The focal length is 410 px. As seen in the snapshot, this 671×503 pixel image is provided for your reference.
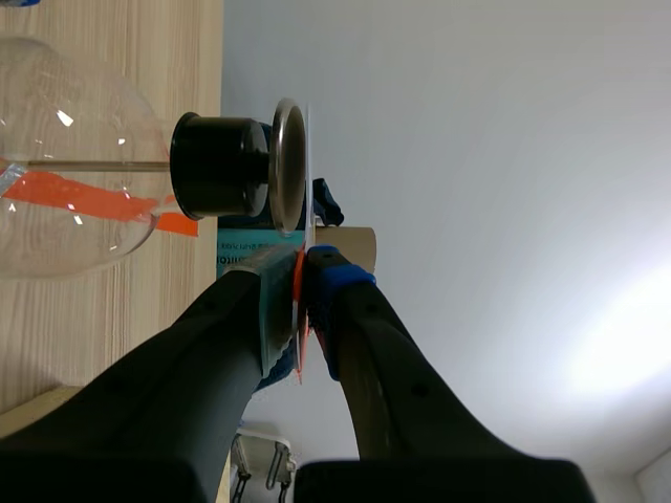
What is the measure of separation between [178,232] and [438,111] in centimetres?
75.7

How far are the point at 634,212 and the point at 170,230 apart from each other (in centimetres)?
119.8

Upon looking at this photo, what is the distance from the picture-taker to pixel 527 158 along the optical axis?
1029mm

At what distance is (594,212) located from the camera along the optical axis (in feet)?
3.630

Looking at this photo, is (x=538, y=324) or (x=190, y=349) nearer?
(x=190, y=349)

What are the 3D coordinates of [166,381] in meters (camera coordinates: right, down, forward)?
(-0.028, 0.021, 0.065)

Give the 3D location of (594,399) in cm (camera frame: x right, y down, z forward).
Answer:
(104.7, 62.5, 167.7)

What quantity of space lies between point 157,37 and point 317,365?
144.3 cm

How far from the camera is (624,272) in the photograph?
4.037 feet

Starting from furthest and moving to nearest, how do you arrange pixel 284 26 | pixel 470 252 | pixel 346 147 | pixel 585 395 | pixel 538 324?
pixel 585 395 → pixel 538 324 → pixel 470 252 → pixel 346 147 → pixel 284 26

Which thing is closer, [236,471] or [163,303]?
[163,303]

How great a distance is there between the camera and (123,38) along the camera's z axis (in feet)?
0.997

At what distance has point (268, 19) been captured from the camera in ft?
2.860

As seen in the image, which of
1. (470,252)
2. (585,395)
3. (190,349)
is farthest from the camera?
(585,395)

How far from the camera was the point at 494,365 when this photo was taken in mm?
1567

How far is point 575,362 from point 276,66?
57.04 inches

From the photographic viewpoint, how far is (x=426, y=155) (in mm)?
1038

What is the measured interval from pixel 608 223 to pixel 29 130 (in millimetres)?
1302

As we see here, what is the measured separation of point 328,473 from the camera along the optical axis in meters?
0.042

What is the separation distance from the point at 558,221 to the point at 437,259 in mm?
348

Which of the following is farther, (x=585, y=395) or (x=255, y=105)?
(x=585, y=395)

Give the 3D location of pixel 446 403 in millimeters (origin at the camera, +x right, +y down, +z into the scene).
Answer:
(16, 24, 64)

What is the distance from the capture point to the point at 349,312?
91mm
